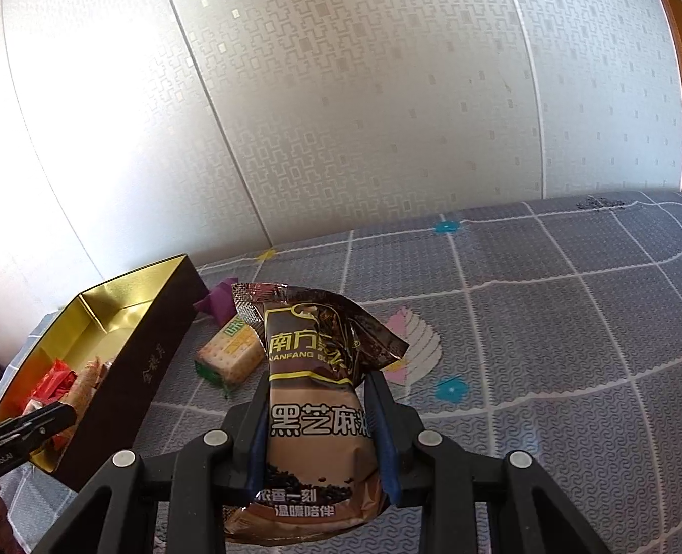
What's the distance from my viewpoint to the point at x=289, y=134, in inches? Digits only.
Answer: 13.4
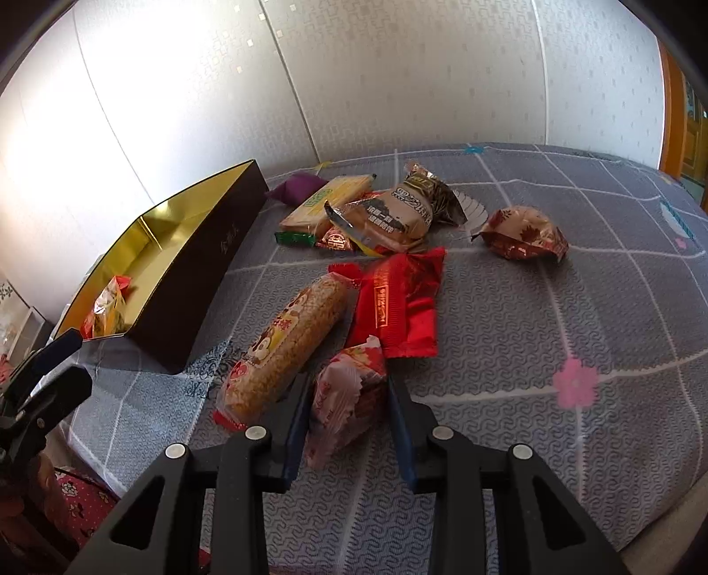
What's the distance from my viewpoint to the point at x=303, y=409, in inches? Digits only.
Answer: 3.8
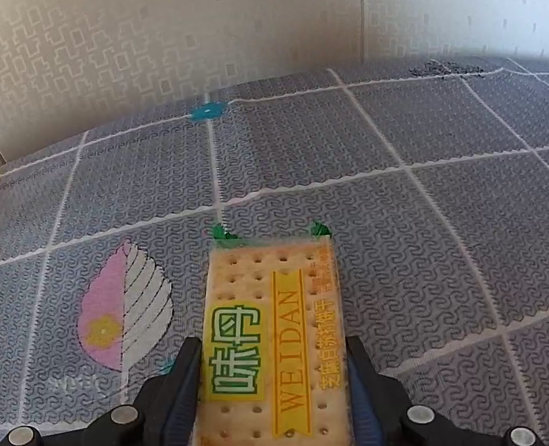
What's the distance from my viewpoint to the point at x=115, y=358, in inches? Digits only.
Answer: 5.1
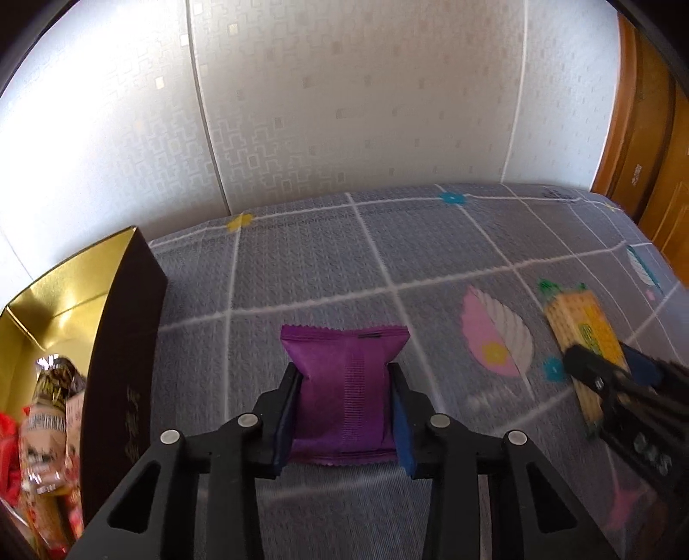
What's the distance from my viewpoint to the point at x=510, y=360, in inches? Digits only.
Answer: 5.1
